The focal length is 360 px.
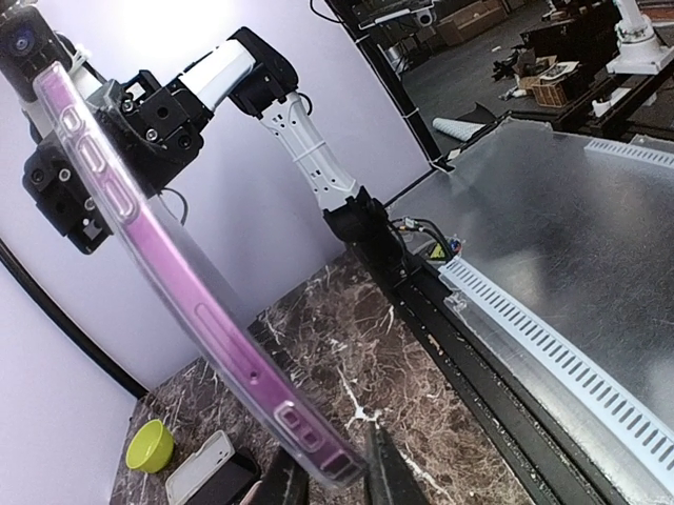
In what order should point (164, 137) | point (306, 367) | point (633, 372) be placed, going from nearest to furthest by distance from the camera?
point (164, 137)
point (633, 372)
point (306, 367)

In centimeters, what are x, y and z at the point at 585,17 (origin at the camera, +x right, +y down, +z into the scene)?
(227.3, -209.1, 214.7)

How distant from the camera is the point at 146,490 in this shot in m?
0.504

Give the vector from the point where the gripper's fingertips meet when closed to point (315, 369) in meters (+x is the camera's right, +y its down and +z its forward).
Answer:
(-0.022, 0.125, 0.444)

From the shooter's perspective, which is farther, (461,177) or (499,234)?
(461,177)

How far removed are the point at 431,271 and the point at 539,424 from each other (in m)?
0.314

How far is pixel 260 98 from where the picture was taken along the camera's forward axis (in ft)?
1.613

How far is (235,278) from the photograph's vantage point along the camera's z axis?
83.2cm

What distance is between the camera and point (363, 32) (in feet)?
2.213

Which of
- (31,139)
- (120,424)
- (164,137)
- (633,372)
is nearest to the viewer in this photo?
(164,137)

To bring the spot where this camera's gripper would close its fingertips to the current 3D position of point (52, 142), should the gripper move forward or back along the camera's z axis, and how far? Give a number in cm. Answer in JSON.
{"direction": "forward", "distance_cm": 4.5}

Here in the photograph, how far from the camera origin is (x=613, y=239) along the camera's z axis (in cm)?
35.9

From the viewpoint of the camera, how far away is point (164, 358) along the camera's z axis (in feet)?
2.952

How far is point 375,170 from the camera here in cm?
82.4

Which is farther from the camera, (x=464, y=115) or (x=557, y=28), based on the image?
(x=464, y=115)

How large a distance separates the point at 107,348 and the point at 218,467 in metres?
0.603

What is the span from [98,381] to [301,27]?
3.299ft

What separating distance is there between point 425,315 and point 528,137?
0.498m

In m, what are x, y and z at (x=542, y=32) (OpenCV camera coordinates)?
(1.992, -2.056, 2.503)

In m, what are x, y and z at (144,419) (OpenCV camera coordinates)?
(-0.439, 0.397, 0.726)

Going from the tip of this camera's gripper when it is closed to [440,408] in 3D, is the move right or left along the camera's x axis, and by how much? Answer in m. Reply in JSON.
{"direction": "right", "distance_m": 0.120}

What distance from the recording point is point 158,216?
0.238 feet

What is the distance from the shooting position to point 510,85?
3.181 meters

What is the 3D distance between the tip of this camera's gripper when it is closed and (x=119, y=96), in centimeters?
18.7

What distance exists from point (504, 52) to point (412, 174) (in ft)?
15.375

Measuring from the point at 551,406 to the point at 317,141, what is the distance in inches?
18.06
